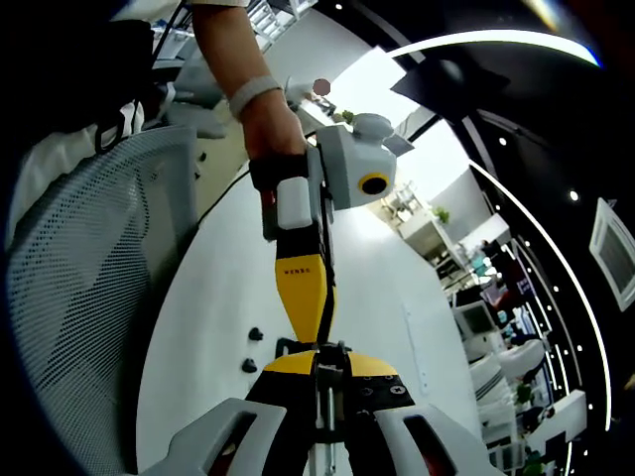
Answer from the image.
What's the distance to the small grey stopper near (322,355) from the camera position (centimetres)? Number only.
11.7
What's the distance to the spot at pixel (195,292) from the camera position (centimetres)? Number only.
22.9
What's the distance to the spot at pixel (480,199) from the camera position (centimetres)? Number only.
471.9
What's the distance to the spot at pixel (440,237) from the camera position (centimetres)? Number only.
391.3
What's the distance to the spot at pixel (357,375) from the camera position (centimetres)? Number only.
8.2
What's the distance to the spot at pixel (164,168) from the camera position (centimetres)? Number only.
17.9
